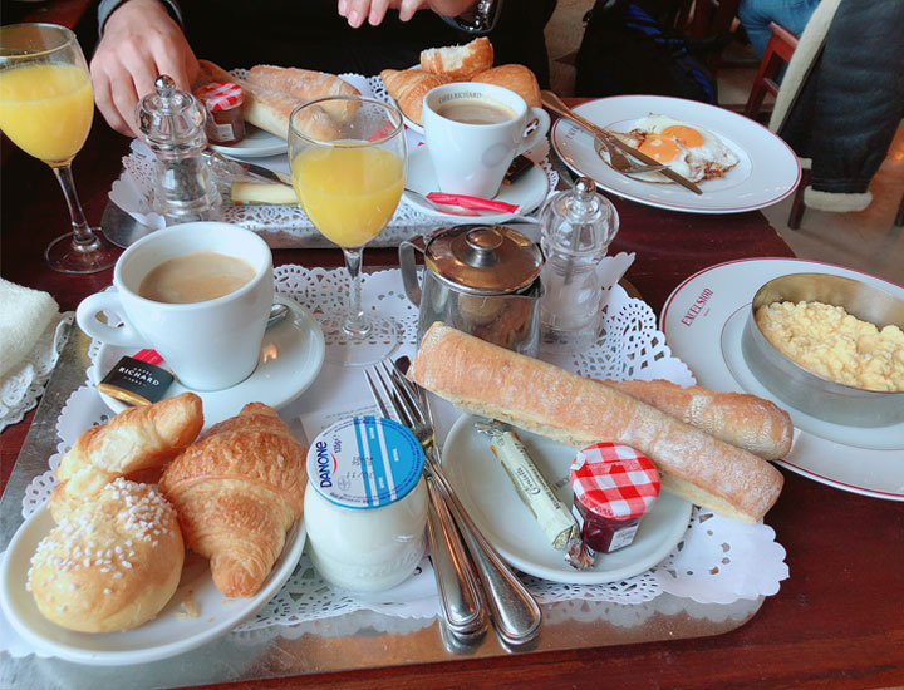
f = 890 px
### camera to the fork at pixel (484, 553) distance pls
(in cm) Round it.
approx. 44 centimeters

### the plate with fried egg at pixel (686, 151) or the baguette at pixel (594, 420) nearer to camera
the baguette

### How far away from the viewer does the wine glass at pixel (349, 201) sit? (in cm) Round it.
approx. 53 centimeters

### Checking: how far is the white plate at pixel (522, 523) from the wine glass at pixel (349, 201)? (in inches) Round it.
approx. 9 inches

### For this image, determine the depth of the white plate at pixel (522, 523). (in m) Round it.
approx. 0.46 meters

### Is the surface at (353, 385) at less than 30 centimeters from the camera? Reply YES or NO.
NO

